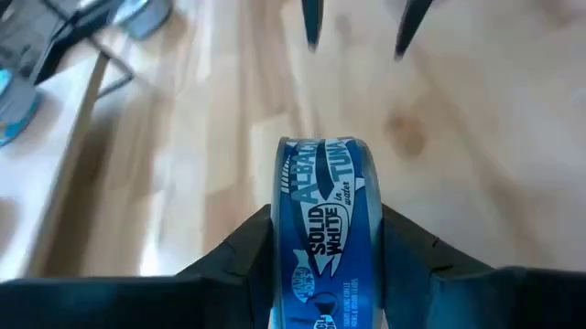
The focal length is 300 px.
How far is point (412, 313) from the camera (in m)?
0.067
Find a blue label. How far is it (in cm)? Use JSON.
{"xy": [328, 292], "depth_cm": 8.1}
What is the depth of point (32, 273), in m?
0.209
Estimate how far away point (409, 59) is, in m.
0.209
